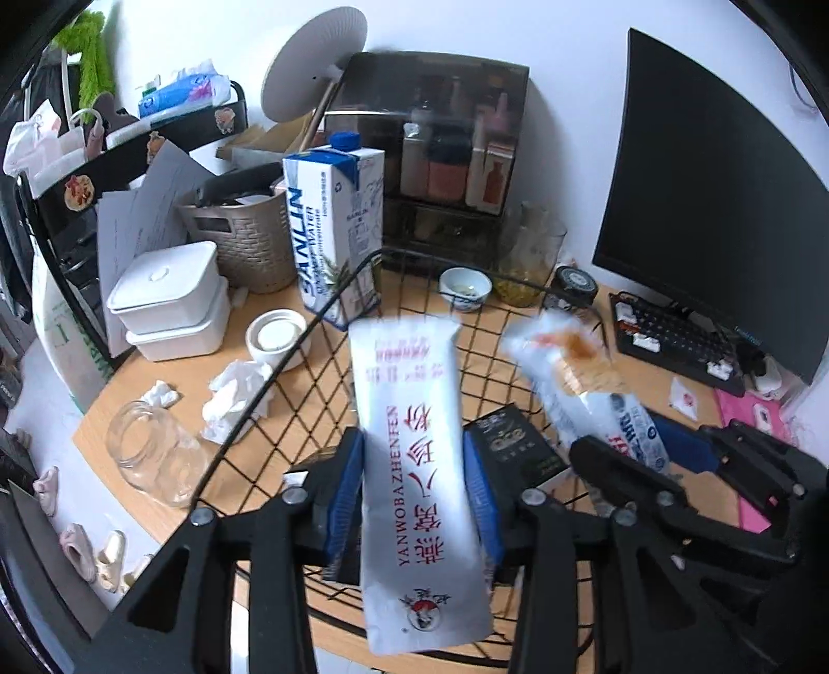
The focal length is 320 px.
The small cup at (461, 286) from the keyboard at (654, 335), distance? Measure in inches. Reply in plain English. Answer: The actual distance between the small cup at (461, 286) and the keyboard at (654, 335) is close to 12.0 inches.
Tell me if the small cup at (461, 286) is wider than 6 inches. True or false? Answer: False
The white sachet at (421, 562) vs the small cup at (461, 286), which is nearer the lens? Reply in plain English. Answer: Of the white sachet at (421, 562) and the small cup at (461, 286), nearest the camera position is the white sachet.
